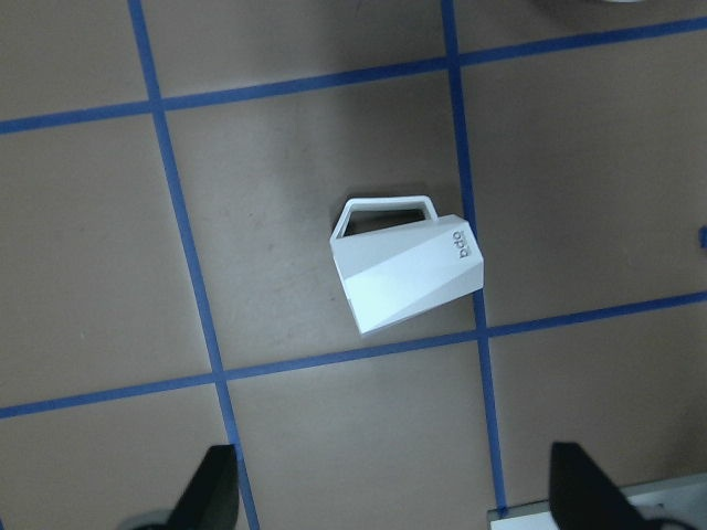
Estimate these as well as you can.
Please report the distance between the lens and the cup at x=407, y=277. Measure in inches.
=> 14.9 in
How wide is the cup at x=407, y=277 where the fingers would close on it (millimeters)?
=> 107 mm
